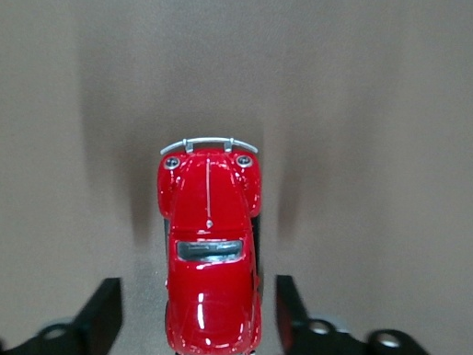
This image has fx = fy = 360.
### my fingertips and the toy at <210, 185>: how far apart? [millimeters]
Around 57 mm to the toy at <210, 185>.

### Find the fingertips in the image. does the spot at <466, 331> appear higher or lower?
In the image, the spot at <466, 331> appears lower than the fingertips.

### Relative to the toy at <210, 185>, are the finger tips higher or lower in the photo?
In the photo, the finger tips appear lower than the toy at <210, 185>.

